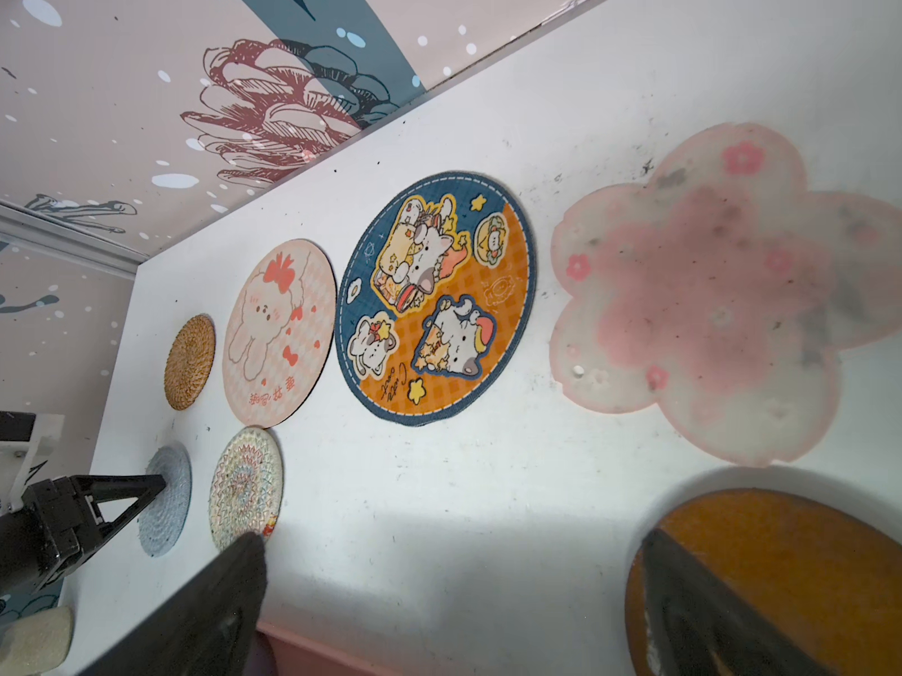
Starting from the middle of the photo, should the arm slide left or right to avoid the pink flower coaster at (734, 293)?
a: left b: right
a
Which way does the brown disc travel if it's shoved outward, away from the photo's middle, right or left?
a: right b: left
a
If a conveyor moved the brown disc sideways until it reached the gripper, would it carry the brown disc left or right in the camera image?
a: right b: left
b
